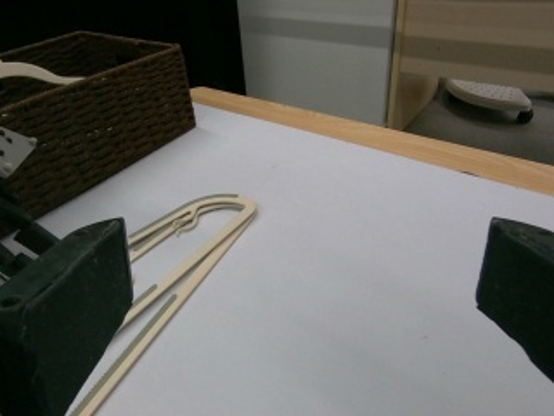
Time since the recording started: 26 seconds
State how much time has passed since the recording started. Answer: 26 seconds have passed since the recording started.
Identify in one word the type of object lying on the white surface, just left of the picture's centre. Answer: Hanger
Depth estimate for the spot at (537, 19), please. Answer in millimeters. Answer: 1117 mm
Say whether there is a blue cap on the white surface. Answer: No, there isn't.
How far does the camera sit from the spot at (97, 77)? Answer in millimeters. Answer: 427 mm
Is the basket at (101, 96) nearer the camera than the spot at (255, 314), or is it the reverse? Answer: the spot at (255, 314)
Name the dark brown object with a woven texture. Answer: A woven basket
